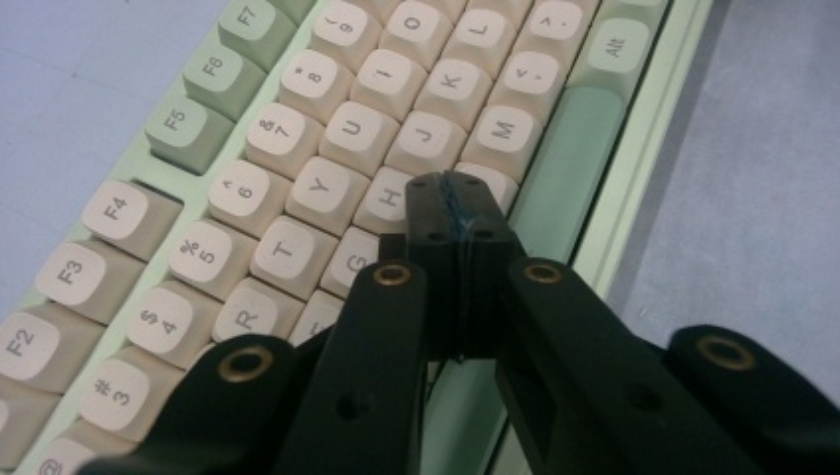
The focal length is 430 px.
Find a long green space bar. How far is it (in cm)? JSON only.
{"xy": [561, 157], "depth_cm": 10.9}
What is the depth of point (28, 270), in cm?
15.7
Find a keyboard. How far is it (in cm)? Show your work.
Location: (298, 169)
Opposite edges: (36, 275), (689, 56)
Size in pixels = √((689 - 36)² + (275 - 56)²) = 689 px
Real size ≈ 18.5 cm
Distance = focal length · real size / size in pixels = 430 · 18.5 / 689 = 11.5 cm
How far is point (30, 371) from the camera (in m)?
0.10
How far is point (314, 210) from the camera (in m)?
0.11
